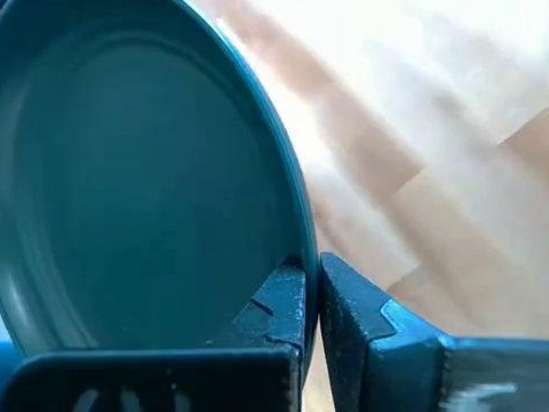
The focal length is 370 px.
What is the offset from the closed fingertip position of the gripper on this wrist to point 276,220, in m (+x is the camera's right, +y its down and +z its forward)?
(-0.010, -0.014, 0.010)

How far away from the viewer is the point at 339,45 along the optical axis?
0.958ft

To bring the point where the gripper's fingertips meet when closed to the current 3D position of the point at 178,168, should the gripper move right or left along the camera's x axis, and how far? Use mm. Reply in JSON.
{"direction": "left", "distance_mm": 47}

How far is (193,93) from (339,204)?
0.574 ft

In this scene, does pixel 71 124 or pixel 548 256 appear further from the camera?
pixel 548 256

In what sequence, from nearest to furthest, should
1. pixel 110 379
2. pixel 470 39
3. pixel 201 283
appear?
1. pixel 110 379
2. pixel 201 283
3. pixel 470 39

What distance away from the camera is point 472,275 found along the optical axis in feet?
0.781

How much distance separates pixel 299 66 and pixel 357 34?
0.169 feet

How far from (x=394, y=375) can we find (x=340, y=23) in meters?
0.296

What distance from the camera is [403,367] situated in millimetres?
50

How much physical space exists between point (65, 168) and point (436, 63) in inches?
9.50

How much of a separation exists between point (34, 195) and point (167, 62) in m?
0.101

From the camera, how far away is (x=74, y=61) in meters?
0.155

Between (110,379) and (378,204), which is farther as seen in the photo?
(378,204)

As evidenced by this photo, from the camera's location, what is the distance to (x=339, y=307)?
75mm

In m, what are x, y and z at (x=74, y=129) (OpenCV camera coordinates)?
(-0.089, -0.034, 0.165)

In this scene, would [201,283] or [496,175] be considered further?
[496,175]

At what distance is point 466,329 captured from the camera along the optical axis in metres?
0.238

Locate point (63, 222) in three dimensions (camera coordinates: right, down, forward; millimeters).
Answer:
(-101, 8, 177)

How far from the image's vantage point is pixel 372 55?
279 mm

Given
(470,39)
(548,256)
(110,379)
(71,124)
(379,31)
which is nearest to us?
(110,379)

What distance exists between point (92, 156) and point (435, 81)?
0.734ft

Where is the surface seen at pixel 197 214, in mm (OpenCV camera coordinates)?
(-29, 3, 138)

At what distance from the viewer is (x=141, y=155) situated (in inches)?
5.89

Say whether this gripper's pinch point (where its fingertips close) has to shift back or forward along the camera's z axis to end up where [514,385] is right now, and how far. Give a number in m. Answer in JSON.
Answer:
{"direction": "back", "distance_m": 0.074}

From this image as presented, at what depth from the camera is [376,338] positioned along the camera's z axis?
60 millimetres

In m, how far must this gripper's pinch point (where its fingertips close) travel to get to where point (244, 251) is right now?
0.029
